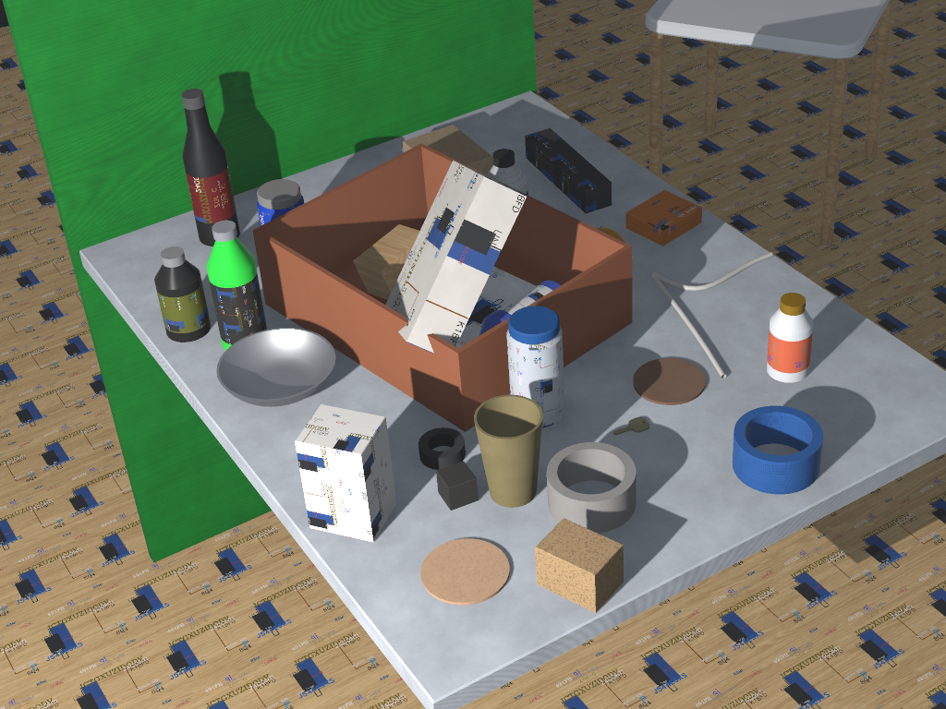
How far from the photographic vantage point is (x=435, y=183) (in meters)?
2.22

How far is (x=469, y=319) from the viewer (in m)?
2.02

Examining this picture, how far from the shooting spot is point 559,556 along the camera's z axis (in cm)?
162.5

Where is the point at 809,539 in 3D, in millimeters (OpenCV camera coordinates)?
(560, 308, 2587)

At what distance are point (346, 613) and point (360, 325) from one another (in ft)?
2.40

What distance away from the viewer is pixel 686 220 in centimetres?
218.7

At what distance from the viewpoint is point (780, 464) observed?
5.689ft

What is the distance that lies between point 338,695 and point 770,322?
0.94m

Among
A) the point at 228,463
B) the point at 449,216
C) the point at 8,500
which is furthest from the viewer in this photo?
the point at 8,500

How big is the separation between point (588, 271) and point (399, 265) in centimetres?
27.2

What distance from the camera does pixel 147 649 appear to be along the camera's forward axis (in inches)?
97.86

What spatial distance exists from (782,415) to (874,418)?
5.16 inches

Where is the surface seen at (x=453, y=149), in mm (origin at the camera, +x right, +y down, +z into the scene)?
(-30, -310, 2348)

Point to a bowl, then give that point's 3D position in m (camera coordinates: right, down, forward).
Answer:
(276,366), at (-0.253, 0.016, 2.003)

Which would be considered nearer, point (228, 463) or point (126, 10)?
point (126, 10)

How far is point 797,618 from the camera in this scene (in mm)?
2450

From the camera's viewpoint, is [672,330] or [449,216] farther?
[672,330]

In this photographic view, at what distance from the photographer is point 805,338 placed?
1.88m
